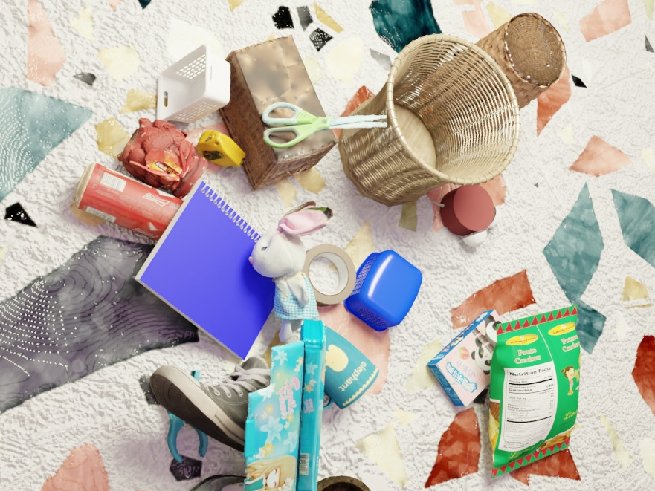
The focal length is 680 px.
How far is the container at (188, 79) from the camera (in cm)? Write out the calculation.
Edge pixels: (193, 50), (193, 122)
Actual span ≈ 10.3 cm
Span in the image = 122 - 50 = 72 px
Depth = focal length · actual span / span in the image = 680 · 10.3 / 72 = 97.3 cm
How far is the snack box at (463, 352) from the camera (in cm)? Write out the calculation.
Edge pixels: (435, 377), (499, 316)
Actual span ≈ 14.6 cm
Span in the image = √((499 - 435)² + (377 - 316)²) = 88 px
Depth = focal length · actual span / span in the image = 680 · 14.6 / 88 = 112.8 cm
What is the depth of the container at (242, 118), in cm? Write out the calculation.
Edge pixels: (245, 47), (298, 172)
Actual span ≈ 20.3 cm
Span in the image = √((298 - 245)² + (172 - 47)²) = 136 px
Depth = focal length · actual span / span in the image = 680 · 20.3 / 136 = 101.5 cm
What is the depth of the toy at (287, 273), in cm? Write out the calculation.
Edge pixels: (303, 203), (285, 342)
Actual span ≈ 19.9 cm
Span in the image = √((303 - 285)² + (342 - 203)²) = 140 px
Depth = focal length · actual span / span in the image = 680 · 19.9 / 140 = 96.7 cm
